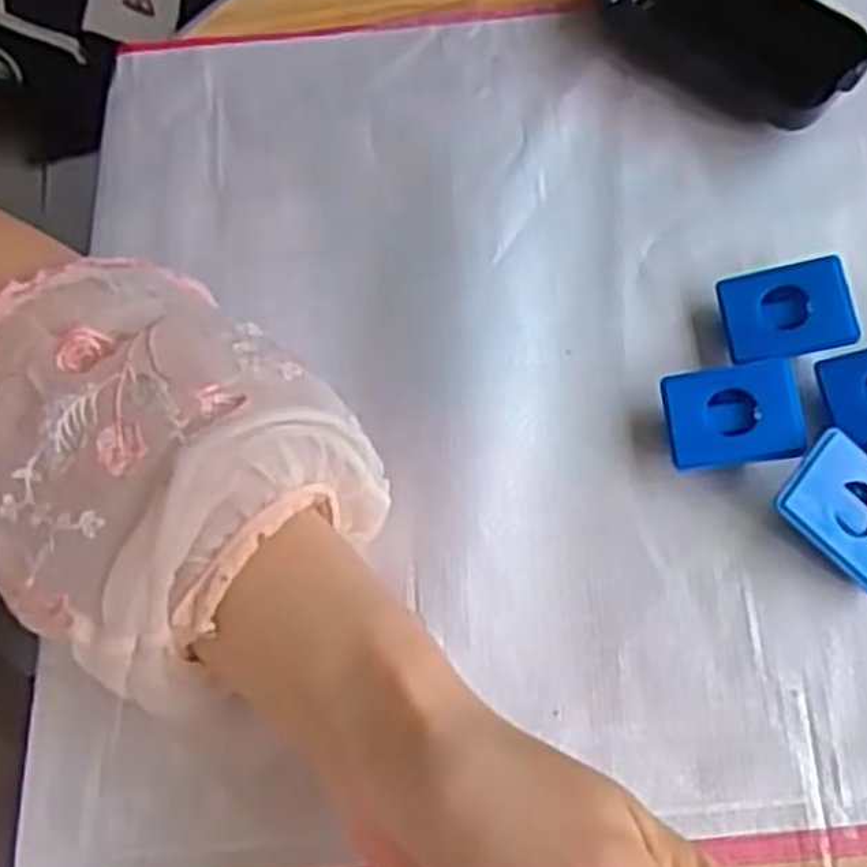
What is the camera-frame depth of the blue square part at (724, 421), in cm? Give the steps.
Edges: (665, 428), (802, 407)
Actual size parallel to the image plane ≈ 4.7 cm
Size in pixels = √((802 - 665)² + (428 - 407)²) = 139 px
Focal length ≈ 1100 px
Distance = focal length × actual size / size in pixels = 1100 × 4.7 / 139 = 37.2 cm
